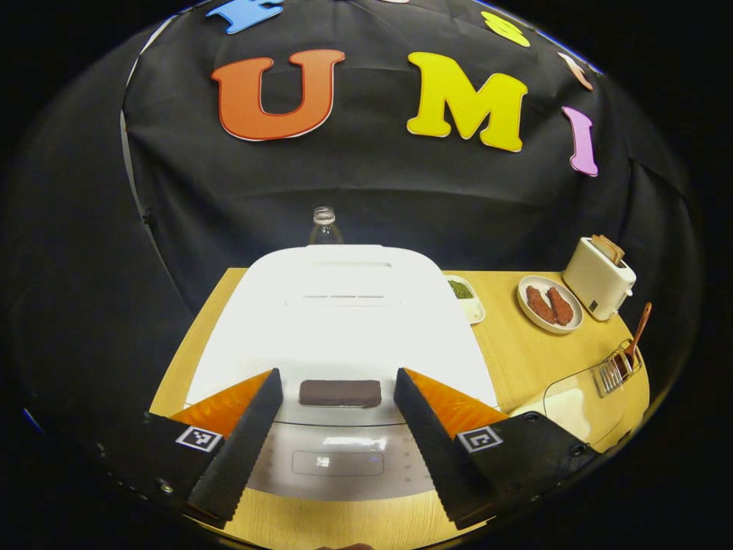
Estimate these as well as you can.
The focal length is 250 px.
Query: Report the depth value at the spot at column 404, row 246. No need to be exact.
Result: 0.67 metres
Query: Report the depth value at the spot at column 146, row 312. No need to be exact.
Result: 0.50 metres
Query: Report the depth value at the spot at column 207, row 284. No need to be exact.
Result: 0.66 metres
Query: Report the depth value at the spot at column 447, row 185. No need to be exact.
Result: 0.56 metres
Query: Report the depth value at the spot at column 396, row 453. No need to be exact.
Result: 0.11 metres
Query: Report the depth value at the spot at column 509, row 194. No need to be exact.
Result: 0.58 metres
